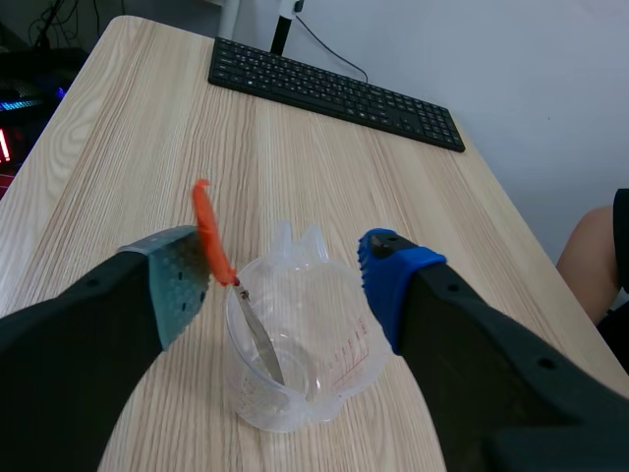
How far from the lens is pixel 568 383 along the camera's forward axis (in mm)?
65

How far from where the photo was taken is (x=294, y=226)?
38.2 centimetres

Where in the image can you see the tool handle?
(210,237)

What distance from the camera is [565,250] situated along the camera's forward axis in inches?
21.51

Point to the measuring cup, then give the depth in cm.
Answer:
[320,338], 28.6 cm

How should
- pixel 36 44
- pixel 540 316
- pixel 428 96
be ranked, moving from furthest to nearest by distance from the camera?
pixel 36 44 > pixel 428 96 > pixel 540 316

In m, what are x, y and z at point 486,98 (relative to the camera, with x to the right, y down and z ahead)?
(0.304, -0.249, 0.701)

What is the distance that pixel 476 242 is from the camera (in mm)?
474

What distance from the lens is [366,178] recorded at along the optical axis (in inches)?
19.10

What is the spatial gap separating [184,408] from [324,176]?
296 mm

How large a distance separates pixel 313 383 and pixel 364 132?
393 mm

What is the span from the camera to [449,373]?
9.3 cm

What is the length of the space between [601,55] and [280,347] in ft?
2.168

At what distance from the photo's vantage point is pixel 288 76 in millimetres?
570

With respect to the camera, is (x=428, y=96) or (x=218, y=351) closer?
(x=218, y=351)

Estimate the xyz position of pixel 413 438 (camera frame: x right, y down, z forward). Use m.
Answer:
(0.067, 0.148, 0.276)

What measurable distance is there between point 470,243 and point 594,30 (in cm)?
41.4

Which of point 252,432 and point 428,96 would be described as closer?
point 252,432

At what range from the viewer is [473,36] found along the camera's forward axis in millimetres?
670
